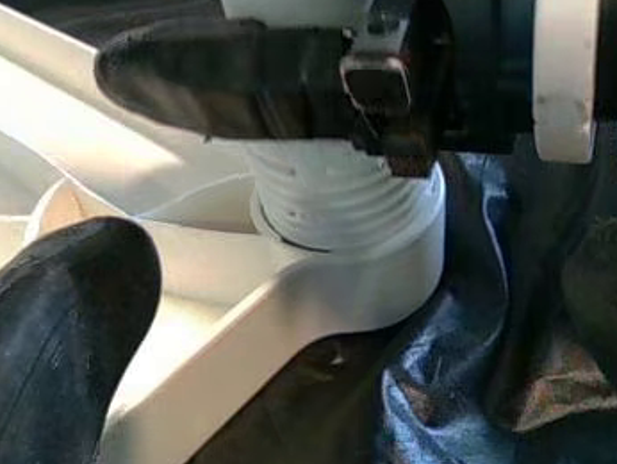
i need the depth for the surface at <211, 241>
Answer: ~8.4 in
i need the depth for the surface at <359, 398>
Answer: ~7.3 in
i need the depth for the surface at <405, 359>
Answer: ~7.5 in
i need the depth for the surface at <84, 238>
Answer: ~3.4 in
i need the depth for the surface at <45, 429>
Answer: ~2.7 in
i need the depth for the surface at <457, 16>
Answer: ~4.8 in
